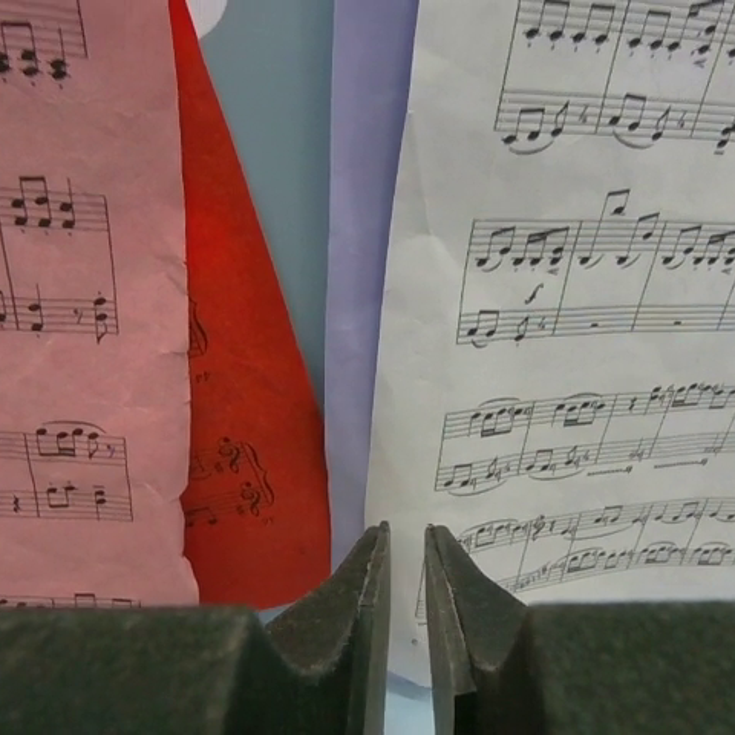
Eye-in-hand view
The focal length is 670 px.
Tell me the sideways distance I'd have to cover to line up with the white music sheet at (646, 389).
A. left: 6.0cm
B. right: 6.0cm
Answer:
B
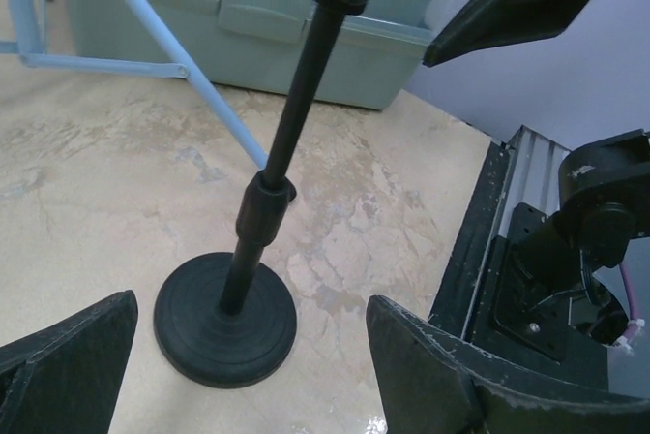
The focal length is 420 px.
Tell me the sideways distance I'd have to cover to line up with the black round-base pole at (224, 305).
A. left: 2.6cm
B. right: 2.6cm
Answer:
A
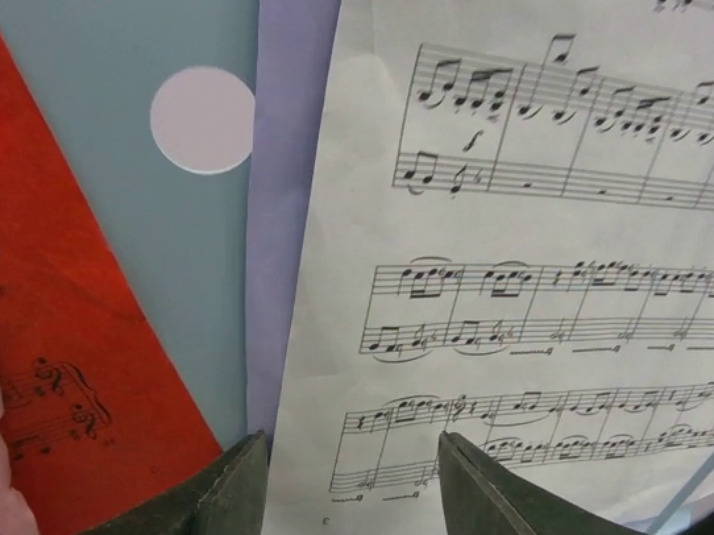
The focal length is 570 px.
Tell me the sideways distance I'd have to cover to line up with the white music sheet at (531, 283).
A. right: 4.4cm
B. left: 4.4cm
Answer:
A
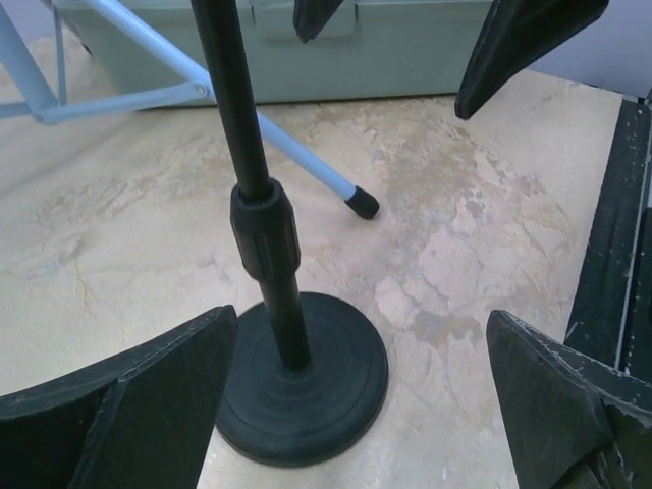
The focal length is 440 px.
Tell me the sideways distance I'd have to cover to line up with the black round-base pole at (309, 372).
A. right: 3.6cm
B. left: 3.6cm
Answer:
B
